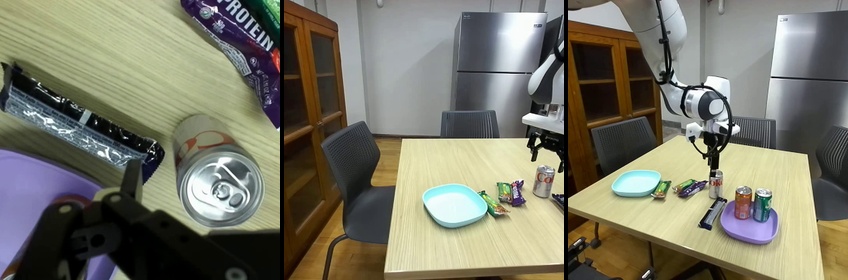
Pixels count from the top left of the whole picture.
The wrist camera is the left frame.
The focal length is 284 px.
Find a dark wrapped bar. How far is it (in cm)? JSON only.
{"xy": [77, 130], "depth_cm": 25.3}
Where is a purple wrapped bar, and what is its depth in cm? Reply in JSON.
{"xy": [248, 54], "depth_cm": 23.9}
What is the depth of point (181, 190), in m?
0.183
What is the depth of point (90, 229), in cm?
10.1
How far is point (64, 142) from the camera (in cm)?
27.7
